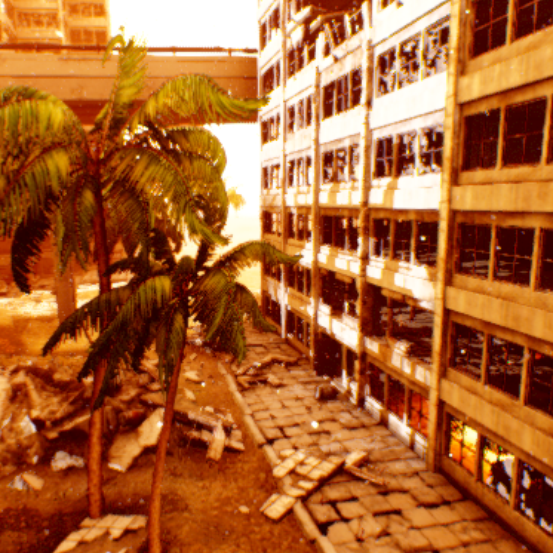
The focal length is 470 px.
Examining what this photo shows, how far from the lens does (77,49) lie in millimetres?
31323

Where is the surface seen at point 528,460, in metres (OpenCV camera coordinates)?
(6.32, 4.74, 13.07)

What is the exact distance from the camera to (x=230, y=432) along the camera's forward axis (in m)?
18.3

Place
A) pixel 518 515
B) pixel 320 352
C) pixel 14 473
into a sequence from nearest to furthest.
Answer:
1. pixel 518 515
2. pixel 14 473
3. pixel 320 352

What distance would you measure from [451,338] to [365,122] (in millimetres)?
8963

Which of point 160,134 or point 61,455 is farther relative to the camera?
point 61,455

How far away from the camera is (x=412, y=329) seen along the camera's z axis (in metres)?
21.9

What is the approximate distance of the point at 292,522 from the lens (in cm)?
1379

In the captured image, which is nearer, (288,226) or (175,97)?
(175,97)

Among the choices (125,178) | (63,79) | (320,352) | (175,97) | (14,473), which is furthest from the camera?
(63,79)

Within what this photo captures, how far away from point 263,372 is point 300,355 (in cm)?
461

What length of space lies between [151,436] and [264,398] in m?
7.02

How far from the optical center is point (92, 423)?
1198 centimetres

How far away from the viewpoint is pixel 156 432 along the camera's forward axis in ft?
53.8

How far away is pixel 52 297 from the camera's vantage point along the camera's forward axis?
43938 mm

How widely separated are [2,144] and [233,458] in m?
13.4

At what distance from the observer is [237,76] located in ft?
114

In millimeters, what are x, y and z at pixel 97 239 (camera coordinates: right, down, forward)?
(-4128, -840, 10389)

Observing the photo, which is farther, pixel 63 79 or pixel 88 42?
pixel 88 42

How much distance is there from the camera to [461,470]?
610 inches

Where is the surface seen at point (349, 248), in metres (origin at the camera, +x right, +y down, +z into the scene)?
(3.08, -1.22, 21.99)

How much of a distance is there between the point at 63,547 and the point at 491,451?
14.3m

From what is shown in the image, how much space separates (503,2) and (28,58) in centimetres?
2807
